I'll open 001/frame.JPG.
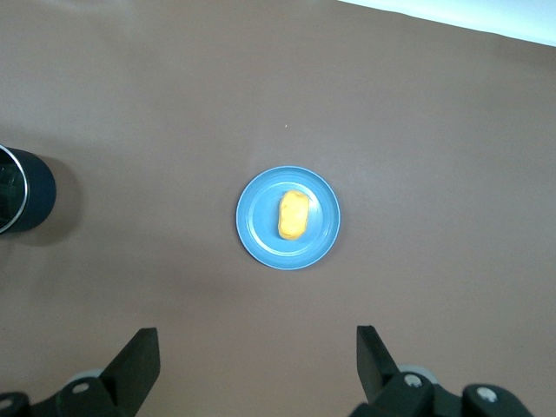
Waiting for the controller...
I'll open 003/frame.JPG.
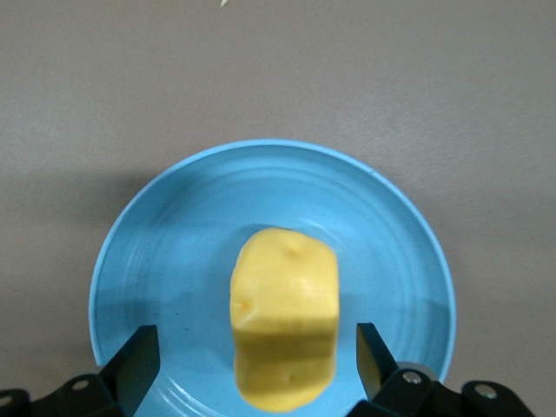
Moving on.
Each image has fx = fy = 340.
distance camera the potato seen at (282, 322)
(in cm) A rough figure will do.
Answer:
16 cm
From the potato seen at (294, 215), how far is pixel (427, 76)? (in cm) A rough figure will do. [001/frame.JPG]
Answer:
38 cm
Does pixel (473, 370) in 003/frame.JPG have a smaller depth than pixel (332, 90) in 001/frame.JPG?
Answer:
Yes
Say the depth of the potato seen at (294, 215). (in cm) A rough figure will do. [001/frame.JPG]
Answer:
62 cm
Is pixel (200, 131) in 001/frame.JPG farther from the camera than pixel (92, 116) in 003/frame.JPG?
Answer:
Yes
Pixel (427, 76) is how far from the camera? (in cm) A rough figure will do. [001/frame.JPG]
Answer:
65 cm
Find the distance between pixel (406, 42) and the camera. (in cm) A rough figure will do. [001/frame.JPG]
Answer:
65 cm
